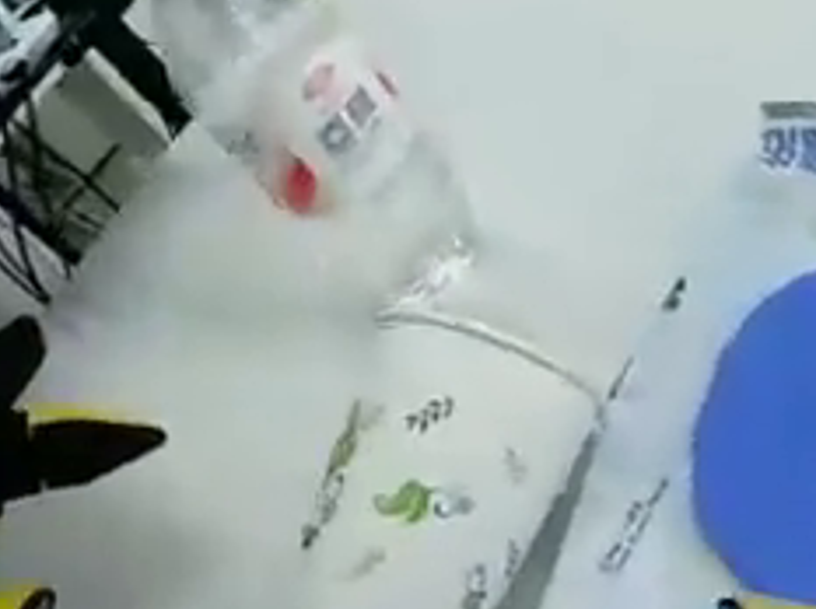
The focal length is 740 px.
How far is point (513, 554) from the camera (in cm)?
17.2
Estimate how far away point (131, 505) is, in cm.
30.8
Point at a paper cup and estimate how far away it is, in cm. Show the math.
Location: (450, 470)
Endpoints: (339, 451), (537, 530)
Size in the image = √((537 − 339)² + (530 − 451)²) = 213 px
Real size ≈ 5.3 cm
Distance from the camera = focal length × real size ÷ size in the image = 740 × 5.3 ÷ 213 = 18.4 cm
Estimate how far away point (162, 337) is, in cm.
37.9
